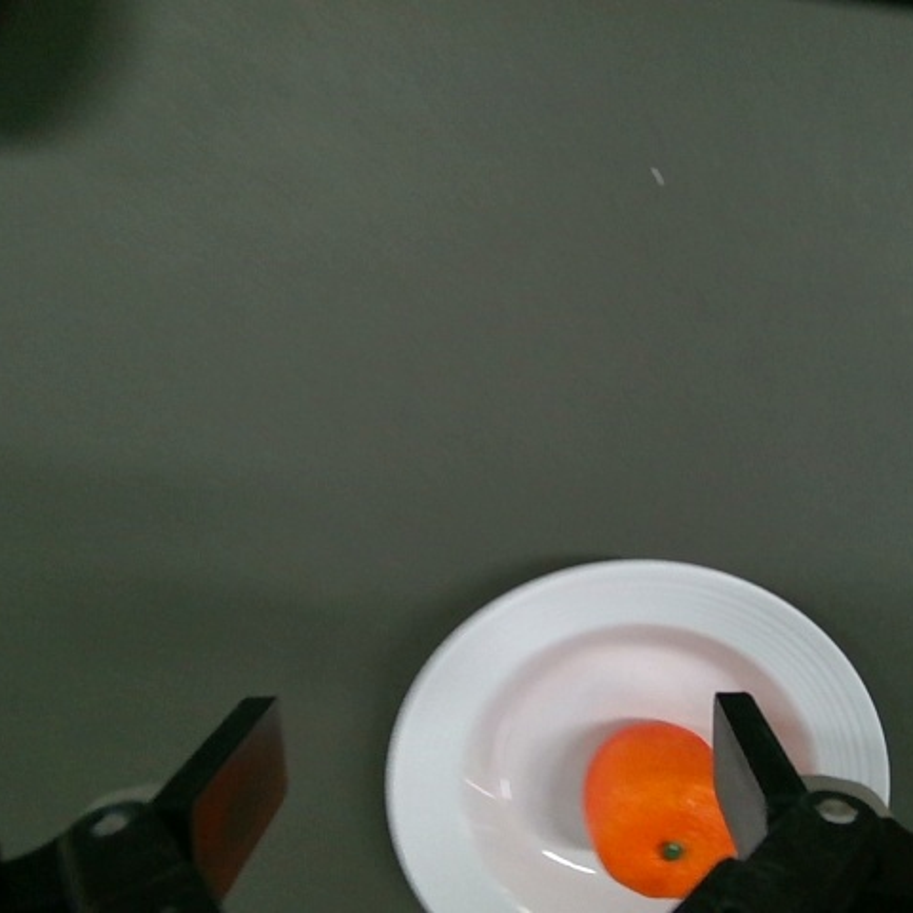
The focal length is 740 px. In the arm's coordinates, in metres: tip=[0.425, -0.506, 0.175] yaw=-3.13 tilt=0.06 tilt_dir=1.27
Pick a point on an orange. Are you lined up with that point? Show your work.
Orange: pixel (653, 805)
Where the gripper would land: (533, 543)
Error right in the image ≈ 0.048 m
Error up in the image ≈ -0.097 m
Image right, in the arm's axes = (cos(yaw), sin(yaw)) = (cos(-3.13), sin(-3.13)) = (-1.000, -0.012)
Image up, in the arm's axes = (-sin(yaw), cos(yaw)) = (0.012, -1.000)
Move = error right × image right + error up × image up = 0.048 × (-1.000, -0.012) + (-0.097) × (0.012, -1.000) = (-0.049, 0.096) m
New position = tip + move = (0.425, -0.506) + (-0.049, 0.096) = (0.376, -0.410) m
Length of the move = √((-0.049)² + 0.096²) = 0.108 m
Lined up (within 0.02 m)? 0.108 ≥ 0.02, so no
